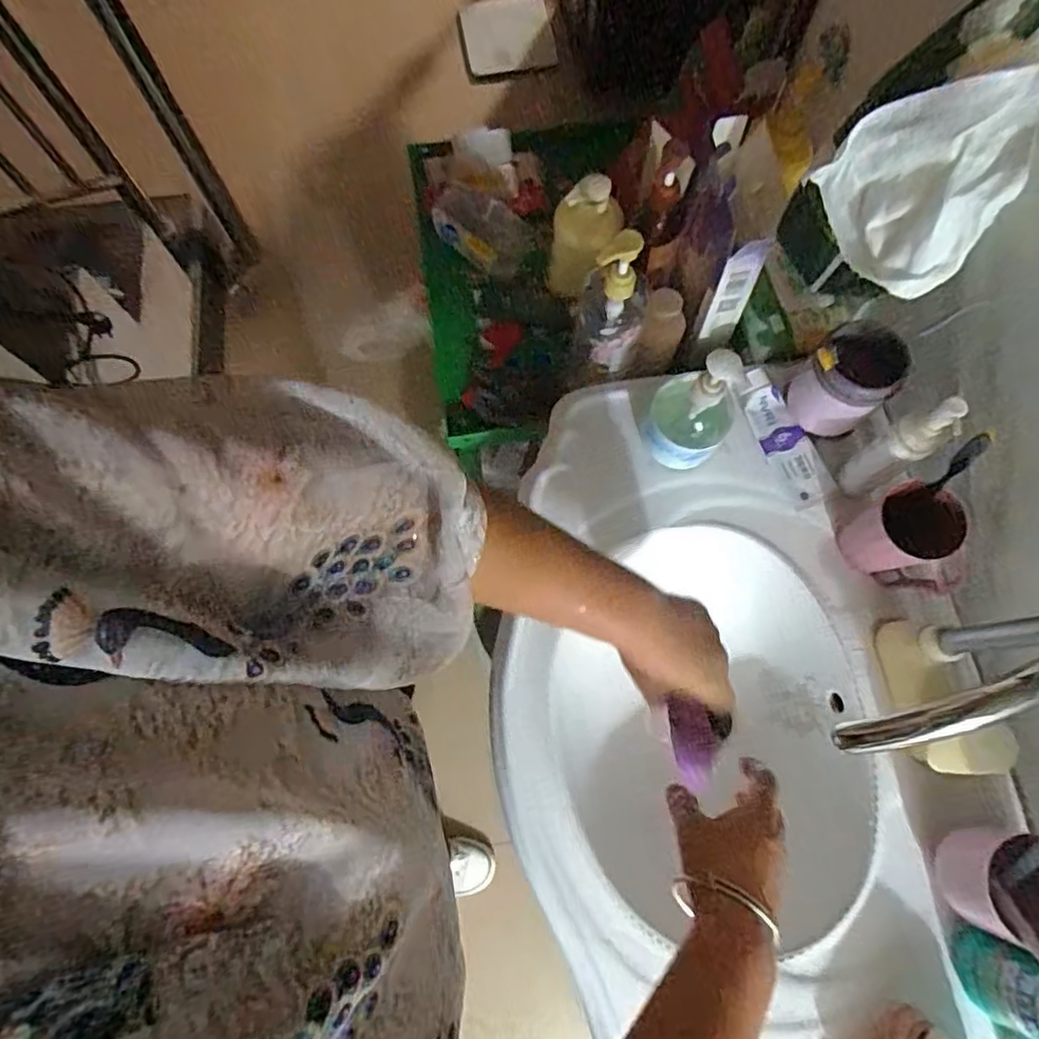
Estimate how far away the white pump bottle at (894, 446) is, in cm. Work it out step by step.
Endpoints: (838, 484), (968, 407)
Actual span ≈ 15.1 cm
Span in pixels = sqrt((968 - 838)^2 + (484 - 407)^2) = 151 px
Focal length ≈ 630 px
Distance = focal length * actual span / span in pixels = 630 * 15.1 / 151 = 63.0 cm
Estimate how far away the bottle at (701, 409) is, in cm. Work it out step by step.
Endpoints: (727, 348), (662, 465)
Actual span ≈ 13.6 cm
Span in pixels = sqrt((727 - 662)^2 + (465 - 348)^2) = 134 px
Distance = focal length * actual span / span in pixels = 630 * 13.6 / 134 = 63.9 cm
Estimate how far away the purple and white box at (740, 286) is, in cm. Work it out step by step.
Endpoints: (758, 240), (707, 343)
Actual span ≈ 12.9 cm
Span in pixels = sqrt((758 - 707)^2 + (343 - 240)^2) = 115 px
Distance = focal length * actual span / span in pixels = 630 * 12.9 / 115 = 70.7 cm
